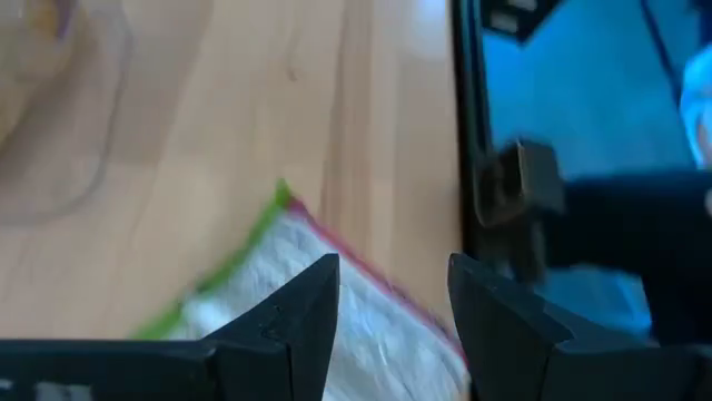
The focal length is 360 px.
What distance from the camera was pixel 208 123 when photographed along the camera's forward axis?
21.8cm

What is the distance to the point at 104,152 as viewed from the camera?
19.7cm

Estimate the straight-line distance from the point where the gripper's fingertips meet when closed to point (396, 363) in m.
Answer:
0.108

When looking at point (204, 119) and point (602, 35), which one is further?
point (602, 35)

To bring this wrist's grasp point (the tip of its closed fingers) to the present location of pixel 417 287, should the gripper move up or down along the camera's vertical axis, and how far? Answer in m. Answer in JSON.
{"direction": "down", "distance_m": 0.030}

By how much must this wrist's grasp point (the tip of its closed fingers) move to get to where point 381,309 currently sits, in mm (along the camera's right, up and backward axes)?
(2, -40, -94)

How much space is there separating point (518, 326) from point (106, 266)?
0.190 m

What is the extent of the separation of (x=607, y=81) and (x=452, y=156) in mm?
1956

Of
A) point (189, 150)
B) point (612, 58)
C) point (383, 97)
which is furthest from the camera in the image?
point (612, 58)

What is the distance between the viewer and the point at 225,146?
21.5 centimetres

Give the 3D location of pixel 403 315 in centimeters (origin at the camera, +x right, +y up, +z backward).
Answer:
(2.5, -6.3, -20.5)

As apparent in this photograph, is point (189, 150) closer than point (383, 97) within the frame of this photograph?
Yes

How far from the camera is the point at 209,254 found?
19.1 centimetres

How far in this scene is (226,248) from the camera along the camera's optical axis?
0.636 feet

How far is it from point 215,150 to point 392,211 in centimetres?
11.3

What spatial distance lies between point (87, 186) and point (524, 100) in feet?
5.452

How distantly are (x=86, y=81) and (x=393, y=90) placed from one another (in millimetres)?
193

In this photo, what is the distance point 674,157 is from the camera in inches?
65.00

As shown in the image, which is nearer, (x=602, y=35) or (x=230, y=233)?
(x=230, y=233)

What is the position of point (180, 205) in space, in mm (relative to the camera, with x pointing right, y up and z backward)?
(-98, -1, -196)

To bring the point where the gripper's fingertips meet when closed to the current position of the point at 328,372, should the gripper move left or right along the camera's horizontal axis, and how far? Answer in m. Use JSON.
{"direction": "left", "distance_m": 0.026}

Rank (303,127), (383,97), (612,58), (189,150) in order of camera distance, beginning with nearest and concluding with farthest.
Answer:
1. (189,150)
2. (303,127)
3. (383,97)
4. (612,58)

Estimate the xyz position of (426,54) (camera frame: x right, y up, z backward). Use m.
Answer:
(0.054, 0.120, -0.287)

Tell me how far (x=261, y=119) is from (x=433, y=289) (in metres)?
0.149

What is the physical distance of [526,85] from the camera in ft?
5.197

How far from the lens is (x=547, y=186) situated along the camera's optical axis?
0.633ft

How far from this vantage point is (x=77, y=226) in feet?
0.590
